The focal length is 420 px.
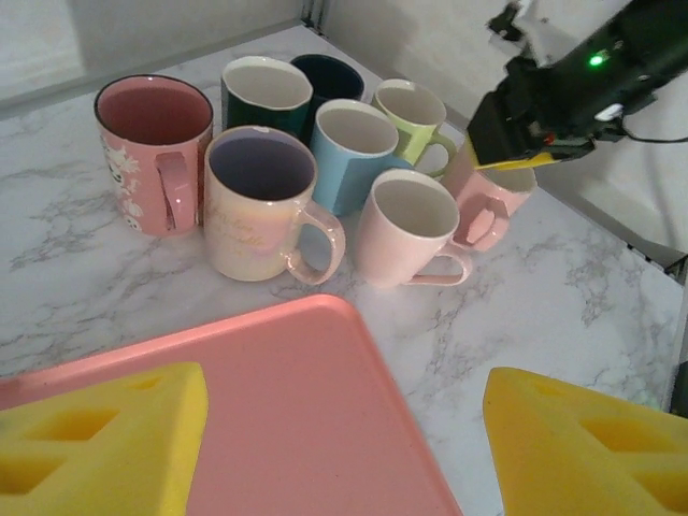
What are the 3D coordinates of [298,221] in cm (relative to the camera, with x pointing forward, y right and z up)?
(33.9, -3.5, 2.7)

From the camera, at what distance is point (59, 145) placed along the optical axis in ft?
1.41

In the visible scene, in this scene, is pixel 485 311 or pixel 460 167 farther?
pixel 485 311

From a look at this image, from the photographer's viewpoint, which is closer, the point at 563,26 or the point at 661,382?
the point at 661,382

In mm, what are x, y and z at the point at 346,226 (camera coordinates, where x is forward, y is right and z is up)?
(465, 5, 33)

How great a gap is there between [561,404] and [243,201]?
263mm

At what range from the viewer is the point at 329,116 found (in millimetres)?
421

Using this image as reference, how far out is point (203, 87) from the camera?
21.46 inches

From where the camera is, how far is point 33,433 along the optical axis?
64 mm

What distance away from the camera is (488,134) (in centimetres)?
33.9

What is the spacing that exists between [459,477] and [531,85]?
0.31 meters

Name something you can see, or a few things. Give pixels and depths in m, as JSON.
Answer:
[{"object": "tray", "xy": [269, 419], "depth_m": 0.326}]

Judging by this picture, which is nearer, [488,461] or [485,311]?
[488,461]

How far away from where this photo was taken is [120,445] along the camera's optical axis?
62mm

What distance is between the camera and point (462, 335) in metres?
0.42

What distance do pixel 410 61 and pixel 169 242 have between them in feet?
1.73

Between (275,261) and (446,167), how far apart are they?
19.8 centimetres

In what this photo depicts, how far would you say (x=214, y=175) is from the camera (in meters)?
0.30
